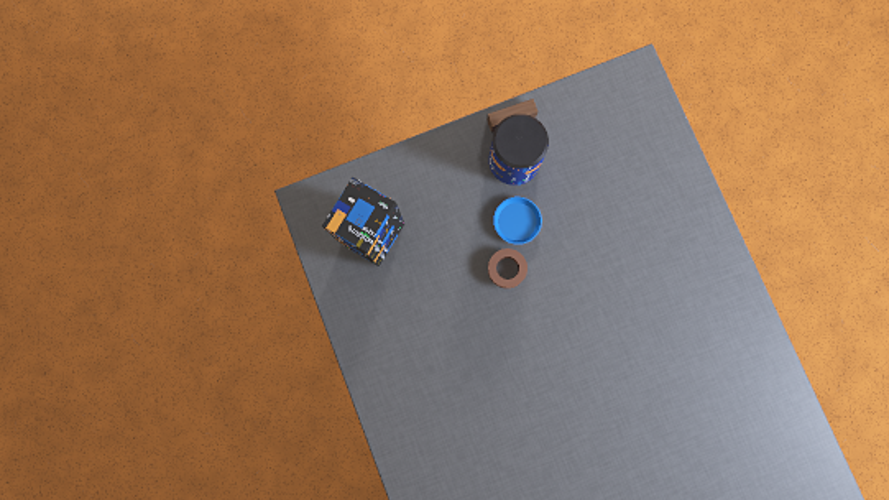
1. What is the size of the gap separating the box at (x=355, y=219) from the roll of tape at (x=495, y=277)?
132 millimetres
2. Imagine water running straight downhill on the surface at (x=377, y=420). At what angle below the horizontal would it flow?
0 degrees
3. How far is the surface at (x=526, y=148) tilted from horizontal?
0 degrees
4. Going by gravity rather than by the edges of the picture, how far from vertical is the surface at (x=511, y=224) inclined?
90 degrees
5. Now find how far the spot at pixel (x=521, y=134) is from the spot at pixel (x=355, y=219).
248 millimetres
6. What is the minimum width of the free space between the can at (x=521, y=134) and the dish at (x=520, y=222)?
19 millimetres
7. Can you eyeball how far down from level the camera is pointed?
83 degrees
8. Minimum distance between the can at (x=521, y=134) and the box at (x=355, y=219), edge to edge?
146 millimetres
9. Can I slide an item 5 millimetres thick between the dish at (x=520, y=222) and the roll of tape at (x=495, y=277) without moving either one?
Yes
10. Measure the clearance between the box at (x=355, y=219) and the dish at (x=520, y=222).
127 millimetres
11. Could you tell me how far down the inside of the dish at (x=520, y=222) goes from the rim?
10 millimetres
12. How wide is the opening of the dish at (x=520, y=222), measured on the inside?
64 millimetres
